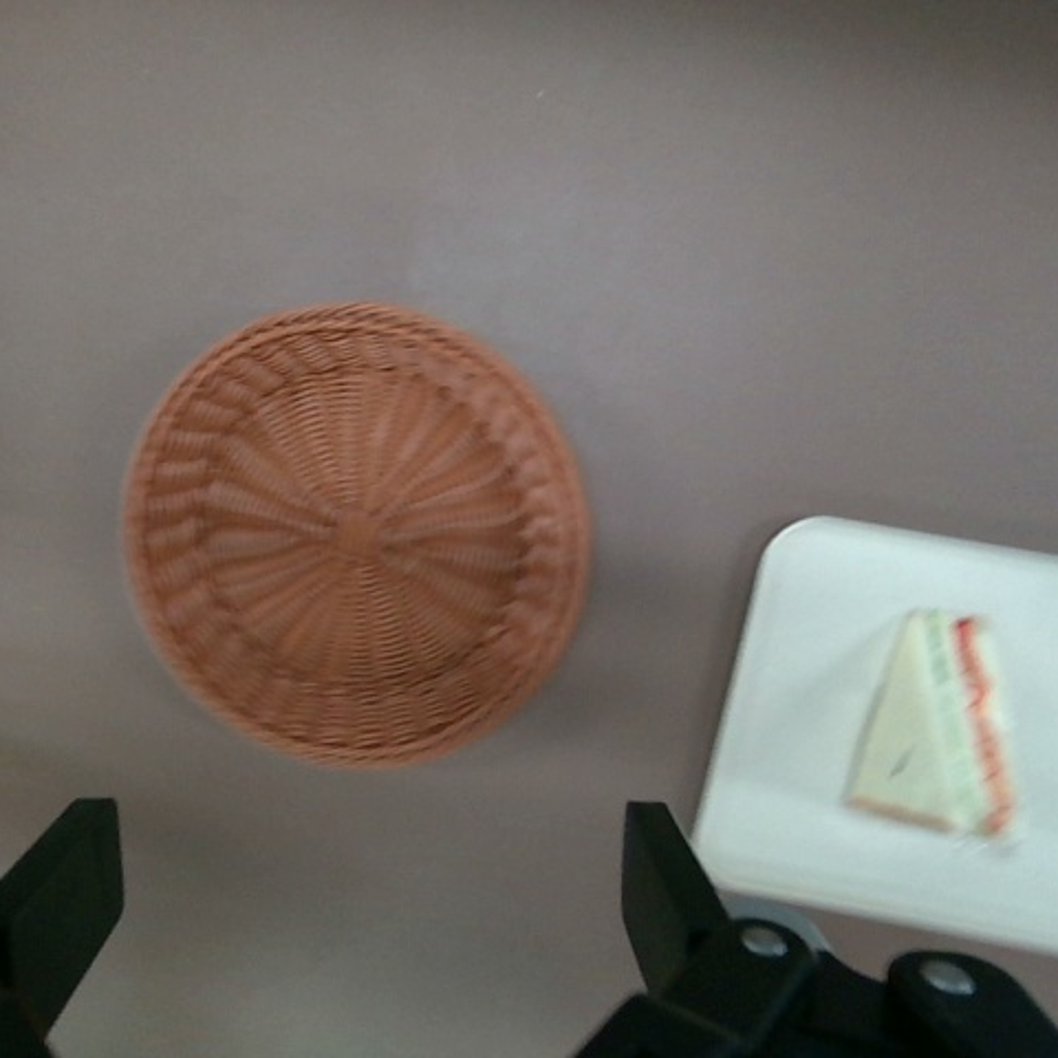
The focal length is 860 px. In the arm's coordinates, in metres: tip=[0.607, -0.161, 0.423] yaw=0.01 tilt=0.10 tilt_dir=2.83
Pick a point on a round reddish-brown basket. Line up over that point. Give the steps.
Round reddish-brown basket: pixel (355, 532)
Spot straight below the gripper: (477, 537)
Offset right in the picture ≈ -0.081 m
Offset up in the picture ≈ 0.003 m
Picture right, in the arm's axes = (cos(yaw), sin(yaw)) = (cos(0.01), sin(0.01)) = (1.000, 0.010)
Picture up, in the arm's axes = (-sin(yaw), cos(yaw)) = (-0.010, 1.000)
Move = offset right × picture right + offset up × picture up = -0.081 × (1.000, 0.010) + 0.003 × (-0.010, 1.000) = (-0.081, 0.002) m
Target = tip + move = (0.607, -0.161) + (-0.081, 0.002) = (0.526, -0.159) m
Length of the move = √((-0.081)² + 0.002²) = 0.081 m
Already lined up (within 0.02 m)? 0.081 ≥ 0.02, so no
